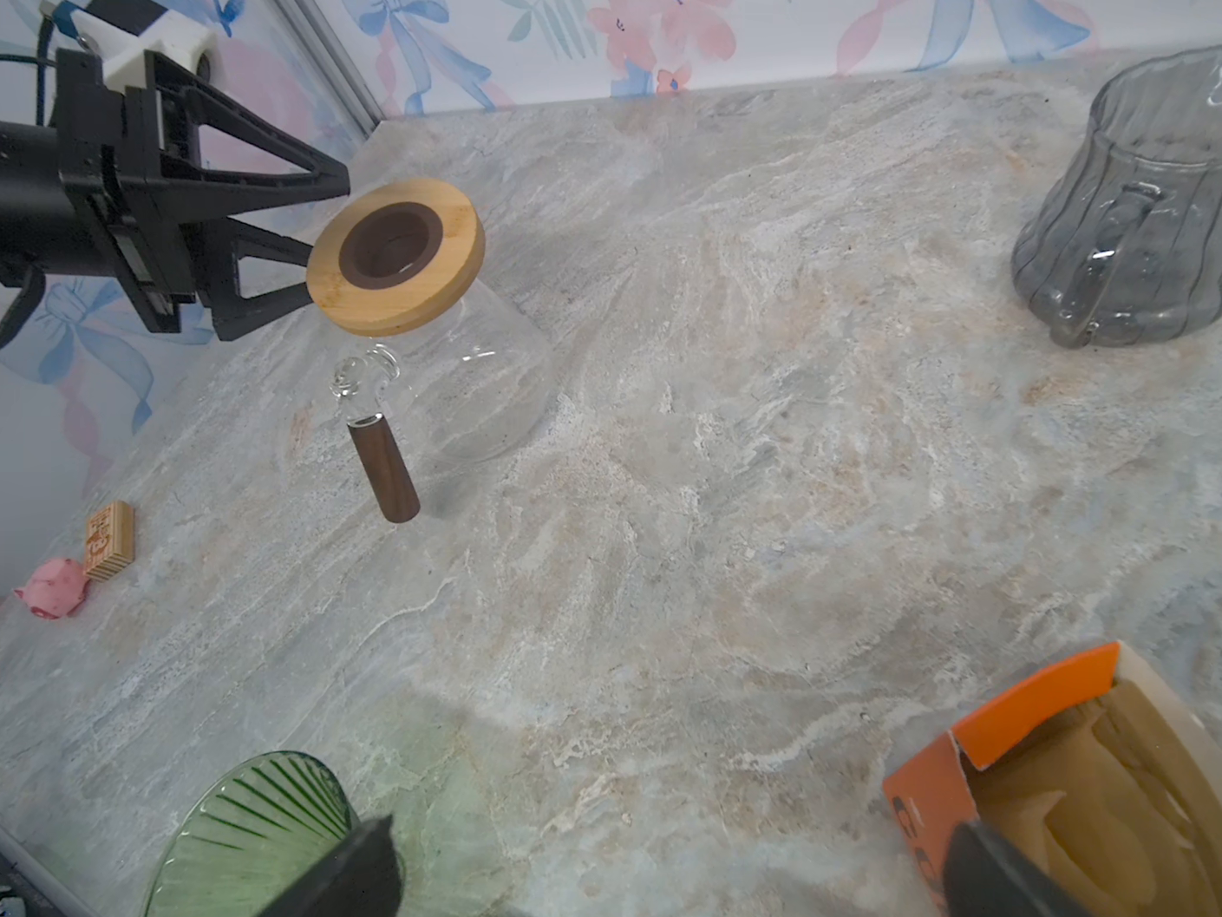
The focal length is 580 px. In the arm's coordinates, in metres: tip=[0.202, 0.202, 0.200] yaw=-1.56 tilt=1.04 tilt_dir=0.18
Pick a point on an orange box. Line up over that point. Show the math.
Orange box: pixel (1205, 793)
Spot straight below the gripper: (787, 879)
Error right in the image ≈ 0.119 m
Error up in the image ≈ 0.015 m
Image right, in the arm's axes = (cos(yaw), sin(yaw)) = (cos(-1.56), sin(-1.56)) = (0.011, -1.000)
Image up, in the arm's axes = (-sin(yaw), cos(yaw)) = (1.000, 0.011)
Move = error right × image right + error up × image up = 0.119 × (0.011, -1.000) + 0.015 × (1.000, 0.011) = (0.016, -0.119) m
Goal = tip + move = (0.202, 0.202) + (0.016, -0.119) = (0.218, 0.083) m
Length of the move = √(0.016² + (-0.119)²) = 0.120 m
Already lined up (within 0.02 m)? 0.120 ≥ 0.02, so no
